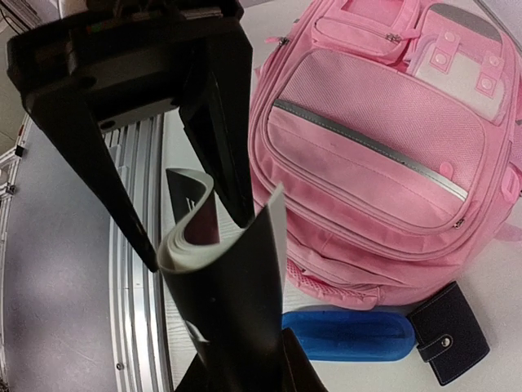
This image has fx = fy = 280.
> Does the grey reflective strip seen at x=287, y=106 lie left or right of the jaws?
Right.
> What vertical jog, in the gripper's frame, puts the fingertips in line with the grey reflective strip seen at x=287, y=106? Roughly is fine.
Up by 47 millimeters.
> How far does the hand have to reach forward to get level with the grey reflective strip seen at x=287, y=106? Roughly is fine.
224 millimeters.
